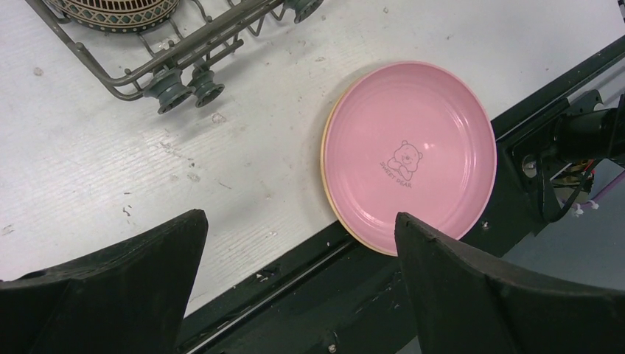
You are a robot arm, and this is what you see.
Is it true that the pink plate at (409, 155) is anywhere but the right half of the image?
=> no
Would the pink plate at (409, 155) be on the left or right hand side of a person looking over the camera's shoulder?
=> right
